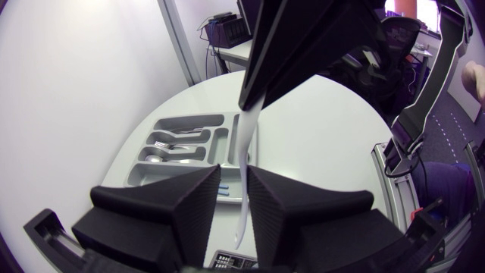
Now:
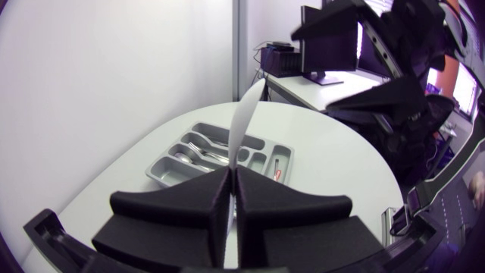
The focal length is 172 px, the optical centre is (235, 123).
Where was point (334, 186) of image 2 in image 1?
[308, 137]
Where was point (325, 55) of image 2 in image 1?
hidden
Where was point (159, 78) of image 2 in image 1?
[111, 92]
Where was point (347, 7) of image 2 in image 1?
moved
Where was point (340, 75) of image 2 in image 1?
hidden
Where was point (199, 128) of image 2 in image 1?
[161, 125]
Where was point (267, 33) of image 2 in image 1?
[208, 10]
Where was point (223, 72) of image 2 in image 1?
[173, 62]
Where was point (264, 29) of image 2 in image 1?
[204, 7]
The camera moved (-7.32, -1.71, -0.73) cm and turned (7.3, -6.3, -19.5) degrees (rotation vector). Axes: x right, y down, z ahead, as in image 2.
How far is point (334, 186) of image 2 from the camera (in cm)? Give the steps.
Same point in image 1: (308, 137)
Lens distortion: too large to triangulate
Depth ≈ 41.8 cm
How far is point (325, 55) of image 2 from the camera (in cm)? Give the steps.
Same point in image 1: hidden, so can't triangulate
Depth ≈ 101.7 cm
